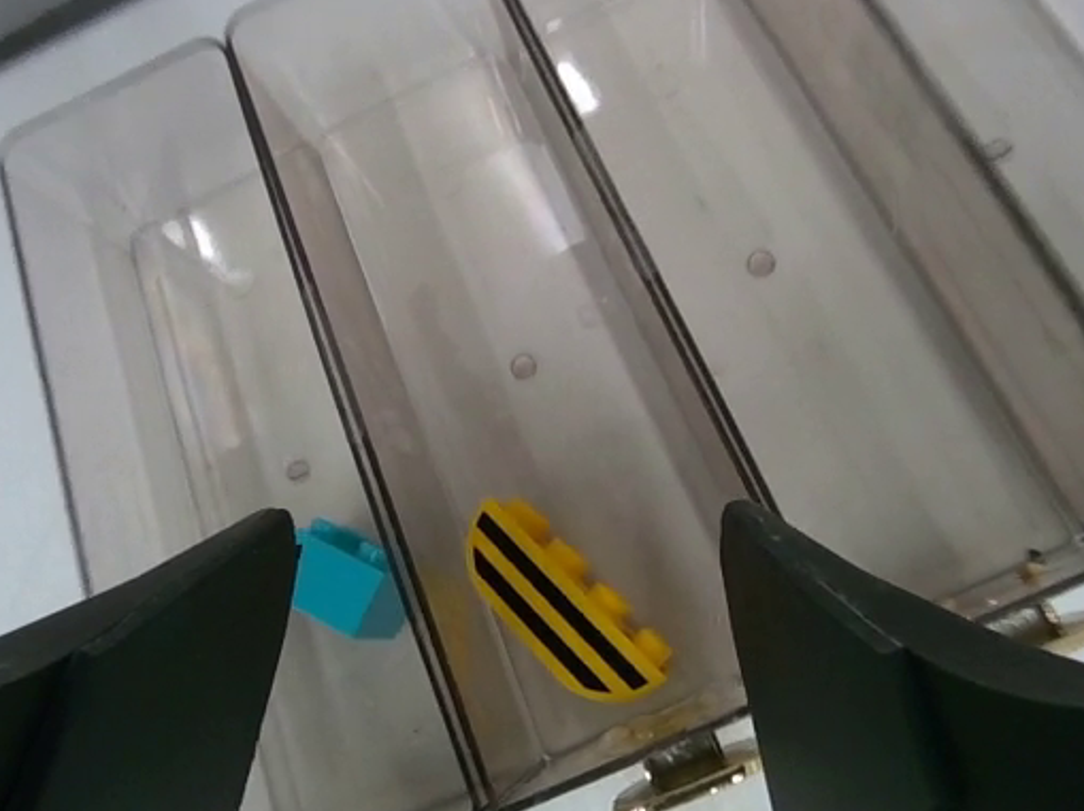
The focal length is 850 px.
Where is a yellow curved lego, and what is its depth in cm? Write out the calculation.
Location: (571, 622)
Endpoints: (474, 519), (643, 693)
Apparent size = sqrt((643 - 474)^2 + (693 - 519)^2) = 243 px
Real size: about 5.9 cm
Distance = focal length * real size / apparent size = 850 * 5.9 / 243 = 20.6 cm
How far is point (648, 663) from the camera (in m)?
0.200
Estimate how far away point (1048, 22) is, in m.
0.258
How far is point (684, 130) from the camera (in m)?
0.272
